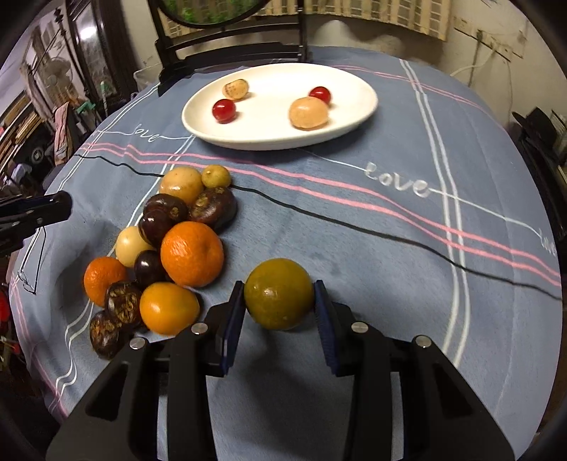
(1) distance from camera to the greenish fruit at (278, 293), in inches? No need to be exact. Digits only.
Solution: 4
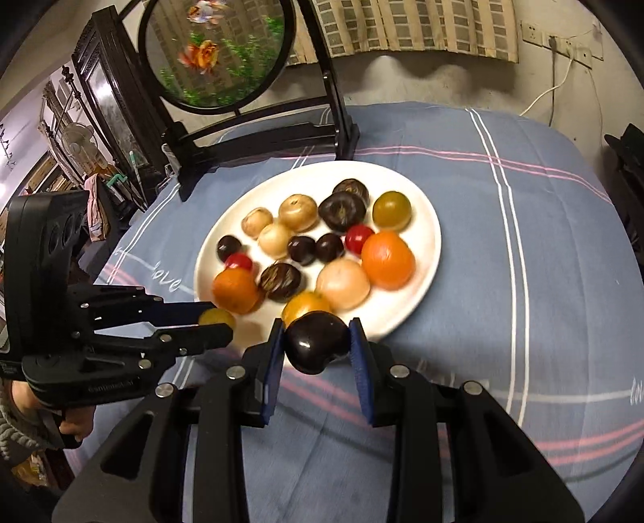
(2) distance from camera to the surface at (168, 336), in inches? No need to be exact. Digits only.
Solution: 5
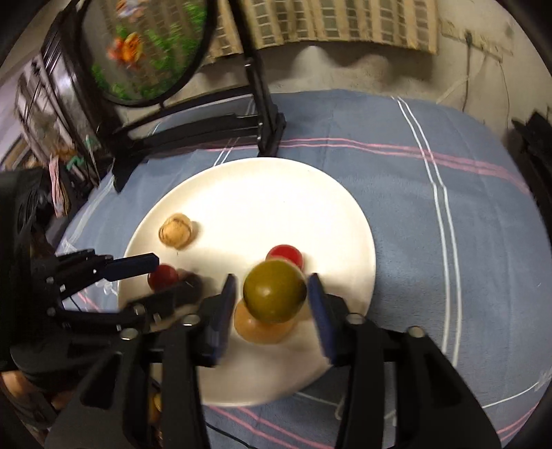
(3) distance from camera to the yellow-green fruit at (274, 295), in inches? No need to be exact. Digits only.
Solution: 4
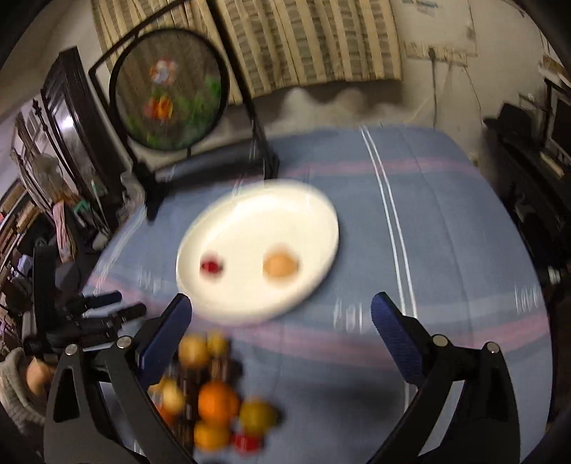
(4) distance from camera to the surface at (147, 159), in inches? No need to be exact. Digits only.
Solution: 50
